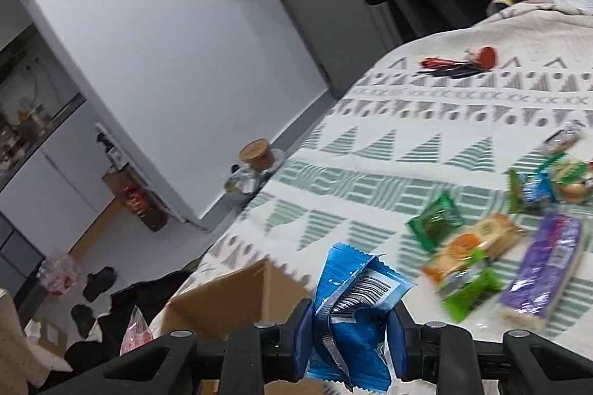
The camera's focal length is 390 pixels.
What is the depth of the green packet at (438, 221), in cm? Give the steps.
Physical size: about 5.7 cm
Edge pixels: (417, 240), (456, 206)
Size in pixels = sqrt((456 - 417)^2 + (240 - 206)^2) = 52 px
Depth = focal length * physical size / size in pixels = 390 * 5.7 / 52 = 42.8 cm
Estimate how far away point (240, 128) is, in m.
1.583
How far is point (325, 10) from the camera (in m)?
1.504
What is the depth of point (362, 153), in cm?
59.3
